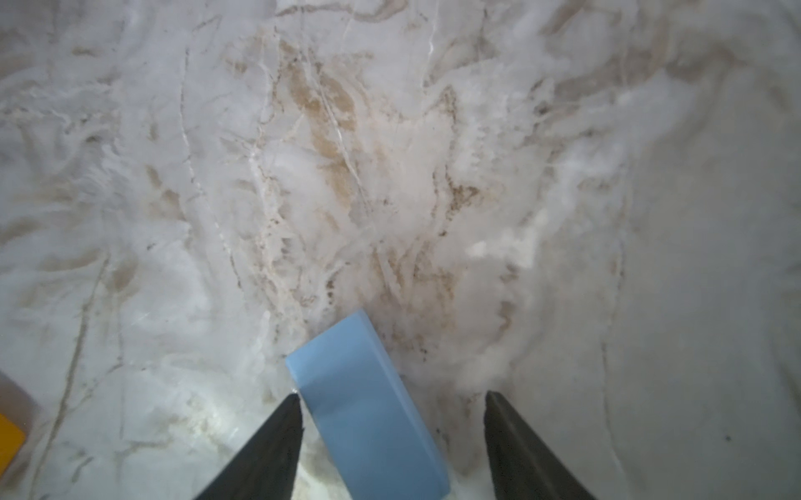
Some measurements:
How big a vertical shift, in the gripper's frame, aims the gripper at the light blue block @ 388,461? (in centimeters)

down by 0.6 cm

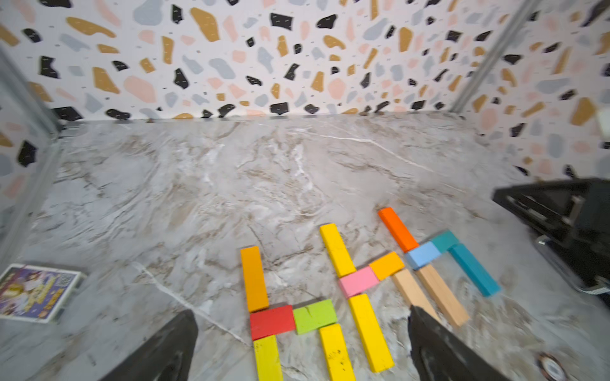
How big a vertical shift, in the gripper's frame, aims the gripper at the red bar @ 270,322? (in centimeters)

down by 18.7 cm

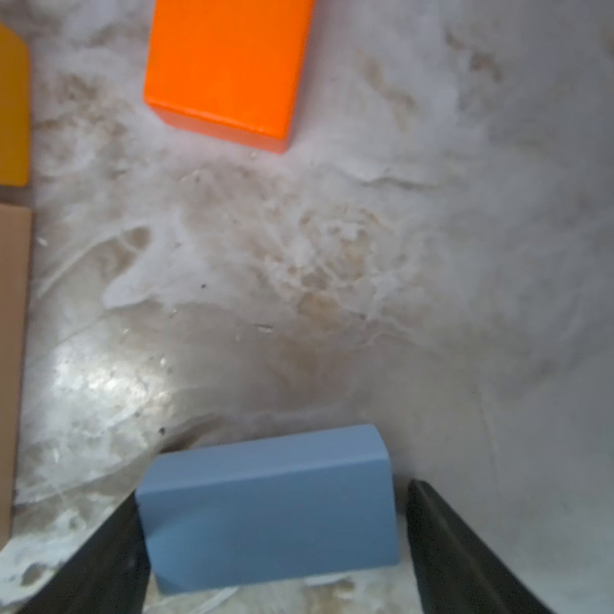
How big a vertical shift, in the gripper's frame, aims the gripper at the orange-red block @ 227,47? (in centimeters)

up by 9.9 cm

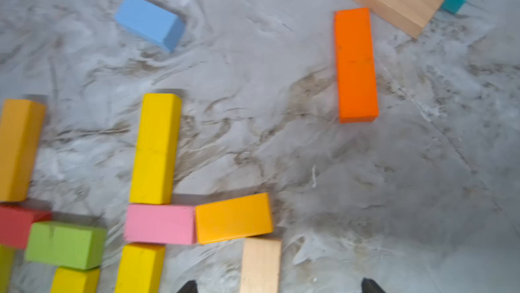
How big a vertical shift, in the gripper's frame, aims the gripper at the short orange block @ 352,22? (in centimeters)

up by 10.5 cm

